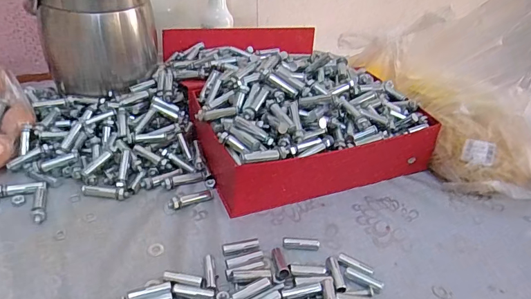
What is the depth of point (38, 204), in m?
0.462
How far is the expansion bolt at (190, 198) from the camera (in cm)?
49.3
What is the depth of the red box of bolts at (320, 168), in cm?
62.8
